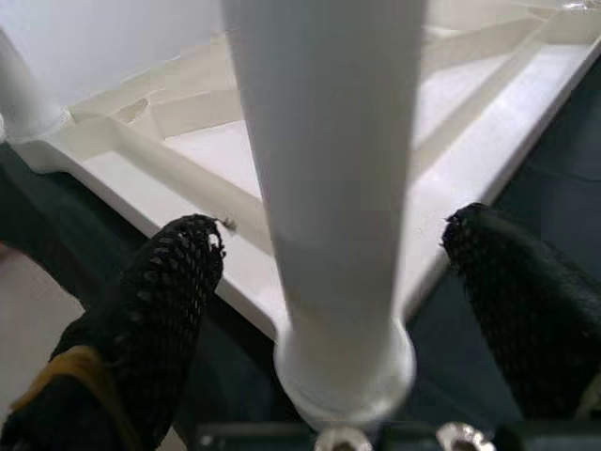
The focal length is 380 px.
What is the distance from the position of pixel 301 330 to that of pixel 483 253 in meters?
0.053

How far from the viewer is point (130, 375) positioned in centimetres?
6.0

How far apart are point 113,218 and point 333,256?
22.9 centimetres

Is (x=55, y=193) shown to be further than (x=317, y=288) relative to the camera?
Yes

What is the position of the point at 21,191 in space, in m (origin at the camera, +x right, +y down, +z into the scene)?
(-0.234, -0.025, 0.317)

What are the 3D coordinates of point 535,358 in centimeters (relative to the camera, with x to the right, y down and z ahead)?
(4.1, 2.4, 6.6)

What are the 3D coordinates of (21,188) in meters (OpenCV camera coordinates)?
(-0.236, -0.028, 0.319)

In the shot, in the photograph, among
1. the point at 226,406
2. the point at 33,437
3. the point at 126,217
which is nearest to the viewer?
the point at 33,437

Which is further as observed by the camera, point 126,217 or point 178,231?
point 126,217

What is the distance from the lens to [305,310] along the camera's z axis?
99mm

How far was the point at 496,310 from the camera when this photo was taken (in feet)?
0.256

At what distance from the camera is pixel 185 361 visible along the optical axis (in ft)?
0.250

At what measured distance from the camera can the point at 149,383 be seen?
0.063 meters

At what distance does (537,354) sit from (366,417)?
79 millimetres

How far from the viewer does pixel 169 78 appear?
357mm

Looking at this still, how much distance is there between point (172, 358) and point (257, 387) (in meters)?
0.103

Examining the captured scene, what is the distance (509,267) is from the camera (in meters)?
0.075

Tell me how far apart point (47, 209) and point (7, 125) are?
0.218 feet

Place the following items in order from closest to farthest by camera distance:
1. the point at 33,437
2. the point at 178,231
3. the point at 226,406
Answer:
the point at 33,437 → the point at 178,231 → the point at 226,406

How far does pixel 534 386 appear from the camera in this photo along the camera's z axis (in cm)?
6.7

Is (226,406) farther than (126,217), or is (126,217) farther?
(126,217)

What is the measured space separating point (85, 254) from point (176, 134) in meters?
0.120

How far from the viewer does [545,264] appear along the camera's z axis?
0.069 meters
